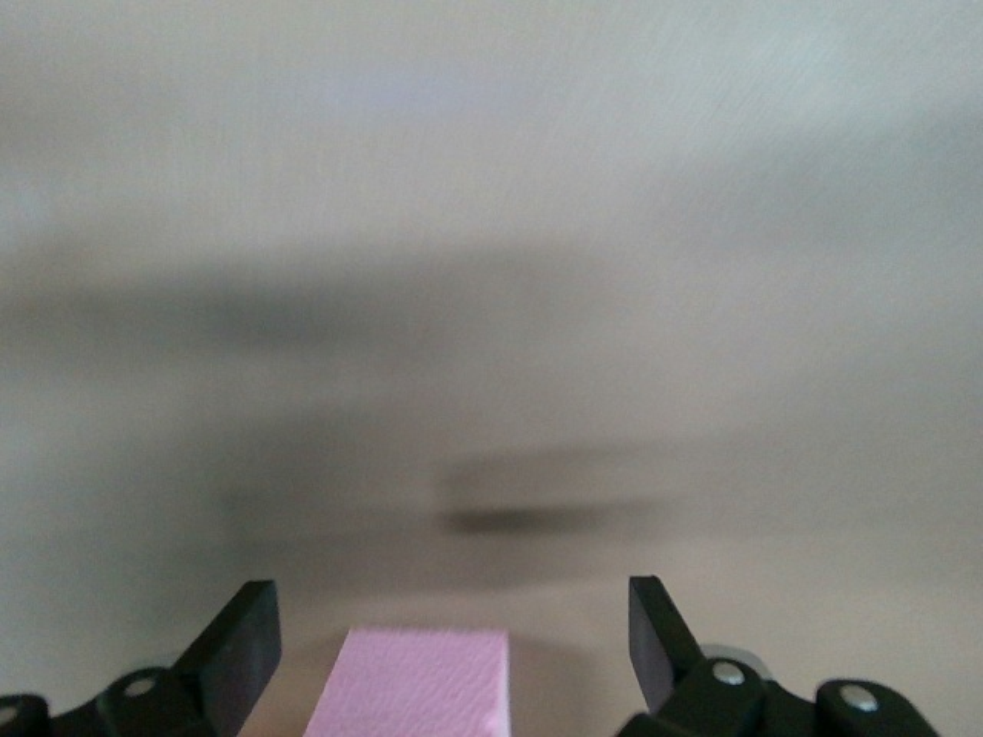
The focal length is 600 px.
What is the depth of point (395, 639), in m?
0.21
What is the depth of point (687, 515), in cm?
19.7
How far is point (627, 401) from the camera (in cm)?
18.7
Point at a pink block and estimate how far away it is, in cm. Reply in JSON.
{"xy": [401, 682], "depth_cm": 19.5}
